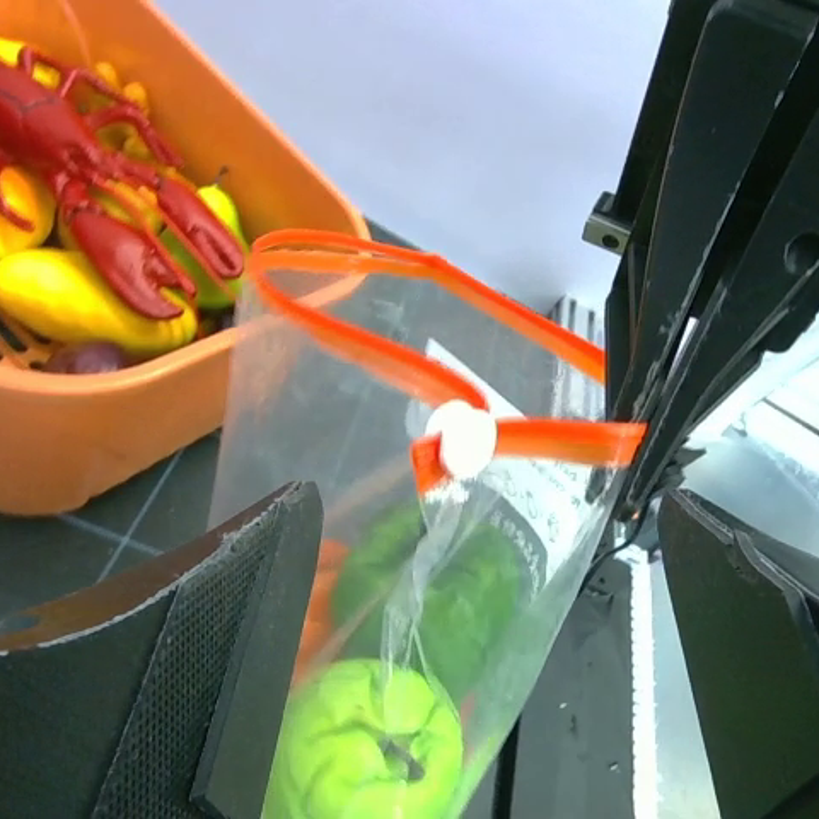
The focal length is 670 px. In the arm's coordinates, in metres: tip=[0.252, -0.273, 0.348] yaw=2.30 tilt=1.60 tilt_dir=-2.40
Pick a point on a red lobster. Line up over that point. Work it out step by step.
Red lobster: pixel (33, 127)
Going straight down, the gripper lands at: (197, 798)
Offset right in the picture: about -0.218 m
Offset up in the picture: about 0.330 m
Picture right, in the arm's axes = (cos(yaw), sin(yaw)) = (cos(2.30), sin(2.30)) = (-0.666, 0.746)
Picture up, in the arm's axes = (-sin(yaw), cos(yaw)) = (-0.746, -0.666)
Move = offset right * picture right + offset up * picture up = -0.218 * (-0.666, 0.746) + 0.330 * (-0.746, -0.666) = (-0.101, -0.382) m
Goal = tip + move = (0.252, -0.273) + (-0.101, -0.382) = (0.151, -0.655) m
Length of the move = sqrt((-0.101)^2 + (-0.382)^2) = 0.395 m
Lined up before moving (within 0.02 m)? 0.395 >= 0.02, so no
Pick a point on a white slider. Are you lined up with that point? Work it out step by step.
White slider: pixel (464, 427)
Going straight down, the gripper lands at: (197, 798)
Offset right in the picture: about -0.003 m
Offset up in the picture: about 0.024 m
Picture right, in the arm's axes = (cos(yaw), sin(yaw)) = (cos(2.30), sin(2.30)) = (-0.666, 0.746)
Picture up, in the arm's axes = (-sin(yaw), cos(yaw)) = (-0.746, -0.666)
Move = offset right * picture right + offset up * picture up = -0.003 * (-0.666, 0.746) + 0.024 * (-0.746, -0.666) = (-0.016, -0.018) m
Goal = tip + move = (0.252, -0.273) + (-0.016, -0.018) = (0.236, -0.291) m
Length of the move = sqrt((-0.016)^2 + (-0.018)^2) = 0.024 m
Lined up (within 0.02 m)? 0.024 >= 0.02, so no
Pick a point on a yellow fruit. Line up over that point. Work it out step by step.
Yellow fruit: pixel (48, 289)
Going straight down, the gripper lands at: (197, 798)
Offset right in the picture: about -0.176 m
Offset up in the picture: about 0.251 m
Picture right, in the arm's axes = (cos(yaw), sin(yaw)) = (cos(2.30), sin(2.30)) = (-0.666, 0.746)
Picture up, in the arm's axes = (-sin(yaw), cos(yaw)) = (-0.746, -0.666)
Move = offset right * picture right + offset up * picture up = -0.176 * (-0.666, 0.746) + 0.251 * (-0.746, -0.666) = (-0.070, -0.298) m
Goal = tip + move = (0.252, -0.273) + (-0.070, -0.298) = (0.182, -0.571) m
Length of the move = sqrt((-0.070)^2 + (-0.298)^2) = 0.306 m
Lined up before moving (within 0.02 m)? 0.306 >= 0.02, so no
